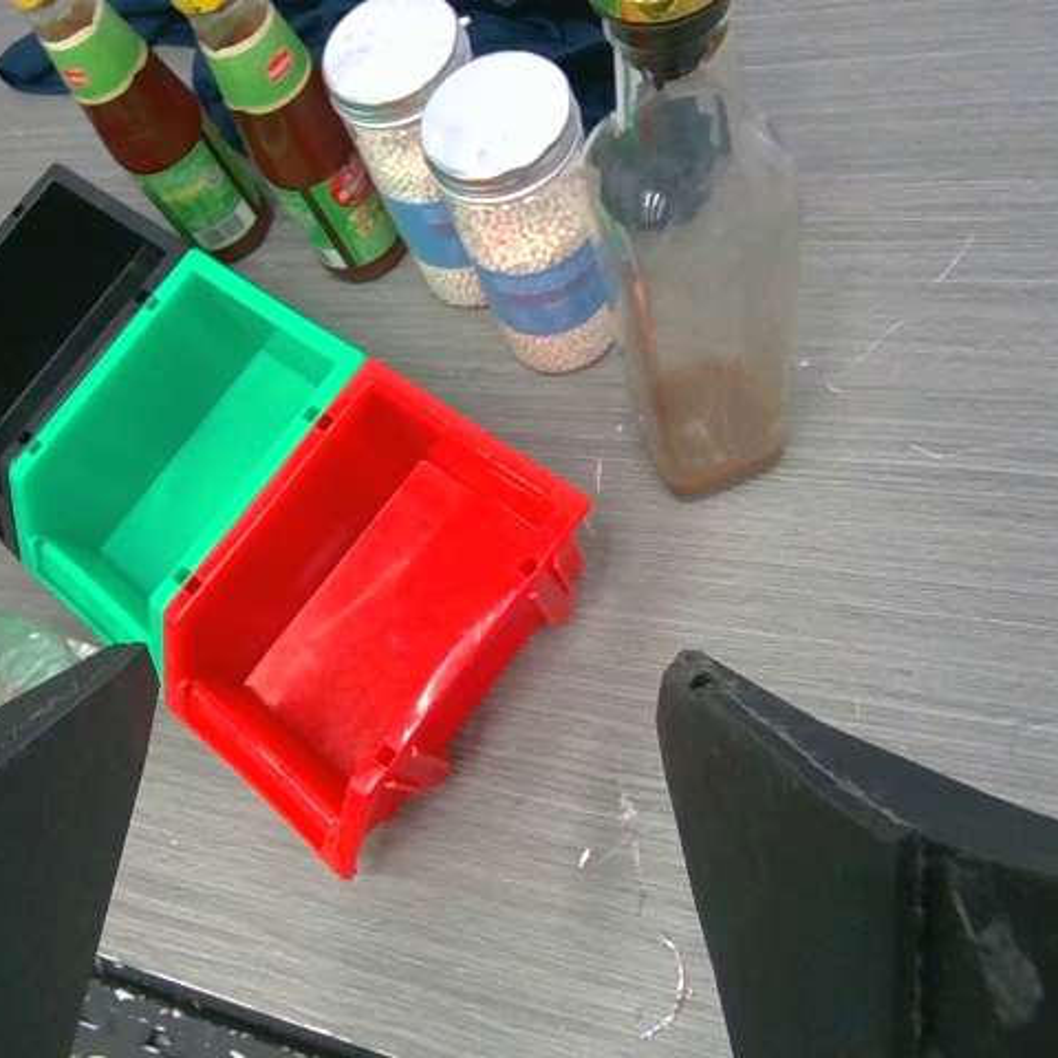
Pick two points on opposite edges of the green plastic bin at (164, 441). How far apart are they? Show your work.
Actual span ≈ 18.0 cm
Edge pixels: (62, 599), (266, 295)
Span in the image = √((266 - 62)² + (599 - 295)²) = 366 px
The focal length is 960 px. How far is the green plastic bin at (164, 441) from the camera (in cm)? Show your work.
Depth = focal length · actual span / span in the image = 960 · 18.0 / 366 = 47.2 cm
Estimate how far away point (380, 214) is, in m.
0.487
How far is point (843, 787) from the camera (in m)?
0.086
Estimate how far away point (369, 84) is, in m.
0.367
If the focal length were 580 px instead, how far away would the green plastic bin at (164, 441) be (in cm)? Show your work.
Depth = focal length · actual span / span in the image = 580 · 18.0 / 366 = 28.5 cm
